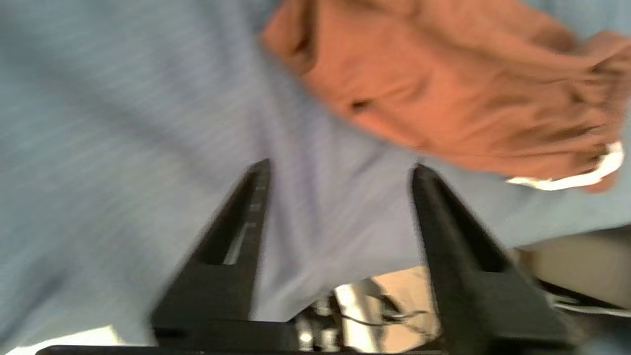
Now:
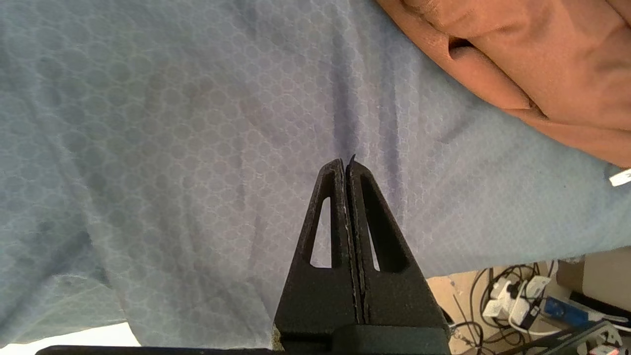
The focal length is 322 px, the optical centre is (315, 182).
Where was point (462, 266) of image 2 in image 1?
[389, 267]
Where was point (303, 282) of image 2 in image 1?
on the gripper
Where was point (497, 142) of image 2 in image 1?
[406, 169]
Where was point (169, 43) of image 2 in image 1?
[128, 128]
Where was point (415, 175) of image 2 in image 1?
[334, 202]
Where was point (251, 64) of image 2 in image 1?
[192, 133]
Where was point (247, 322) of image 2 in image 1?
hidden
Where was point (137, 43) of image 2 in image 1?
[105, 132]
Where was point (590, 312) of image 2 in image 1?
[546, 297]
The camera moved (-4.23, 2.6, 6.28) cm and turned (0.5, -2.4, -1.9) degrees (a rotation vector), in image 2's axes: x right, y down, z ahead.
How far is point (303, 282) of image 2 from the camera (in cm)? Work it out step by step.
In image 1: it moves with the camera, so can't triangulate
Depth by eye: about 7.9 cm
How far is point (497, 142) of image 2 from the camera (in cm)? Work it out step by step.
In image 1: (406, 169)
Lens distortion: small
Corrected for the turn = (406, 169) rotated by (-0.5, 2.4, 1.9) degrees = (421, 175)
Shift in x = 421 - 497 = -76 px
Pixels from centre = 421 - 315 = 106 px
Depth = (focal length * move right - pixels from centre * move ahead) / shift = (322 * (-4.23) - 106 * 6.28) / (-76) = (-1362.06 - 665.68) / (-76) = -2027.74 / (-76) = 26.7 cm
